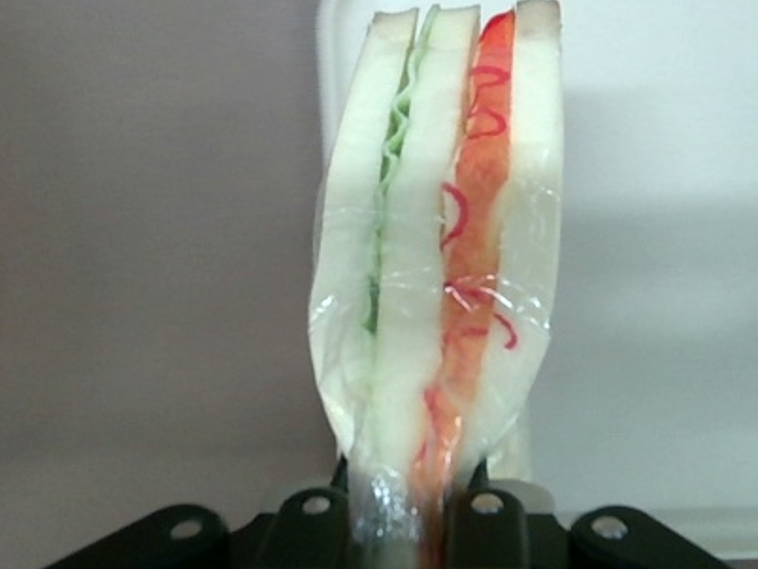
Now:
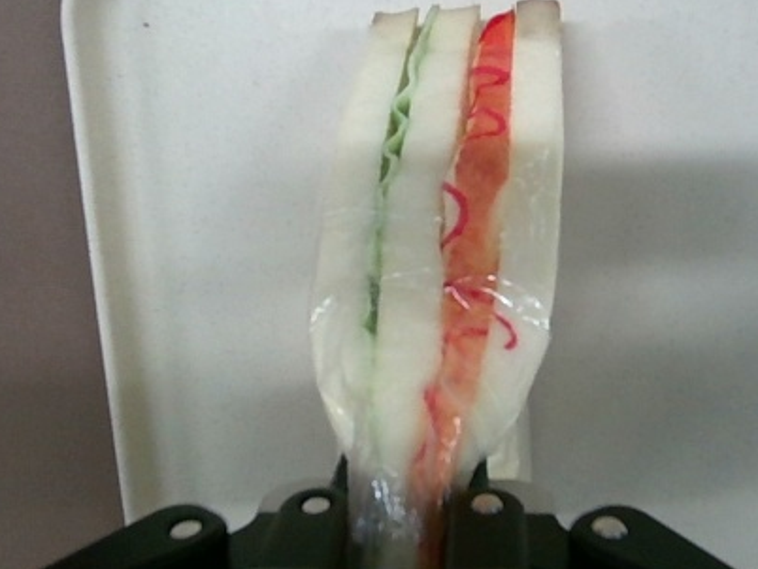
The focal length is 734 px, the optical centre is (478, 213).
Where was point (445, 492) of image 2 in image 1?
on the gripper
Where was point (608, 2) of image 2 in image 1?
[687, 14]
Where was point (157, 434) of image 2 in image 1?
hidden
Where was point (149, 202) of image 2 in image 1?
hidden
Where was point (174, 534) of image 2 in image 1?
on the gripper
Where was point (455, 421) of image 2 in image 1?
moved
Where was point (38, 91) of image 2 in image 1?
[286, 74]
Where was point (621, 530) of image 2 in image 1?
on the gripper
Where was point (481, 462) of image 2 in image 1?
on the gripper
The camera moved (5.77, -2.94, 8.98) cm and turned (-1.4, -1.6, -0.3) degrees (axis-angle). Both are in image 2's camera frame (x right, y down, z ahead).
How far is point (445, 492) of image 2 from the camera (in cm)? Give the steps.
Same point in image 1: it moves with the camera, so can't triangulate
Depth by eye ≈ 11.9 cm
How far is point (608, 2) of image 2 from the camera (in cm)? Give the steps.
Same point in image 1: (687, 14)
Lens distortion: small
Corrected for the turn = (687, 14) rotated by (1.4, 1.6, 0.3) degrees = (712, -6)
Parallax in x = 712 - 608 = 104 px
Pixels from centre = 712 - 478 = 234 px
Depth = (focal length * move right - pixels from centre * move ahead) / parallax = (734 * 5.77 - 234 * 8.98) / 104 = (4235.18 - 2101.32) / 104 = 2133.86 / 104 = 20.5 cm
